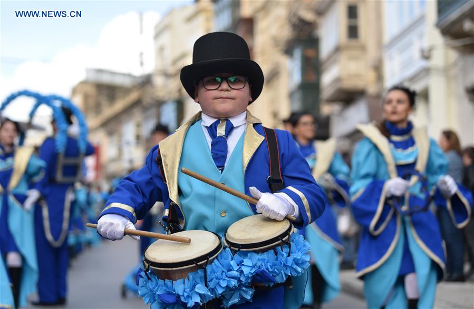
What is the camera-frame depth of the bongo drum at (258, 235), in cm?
381.6
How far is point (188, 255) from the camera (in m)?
3.748
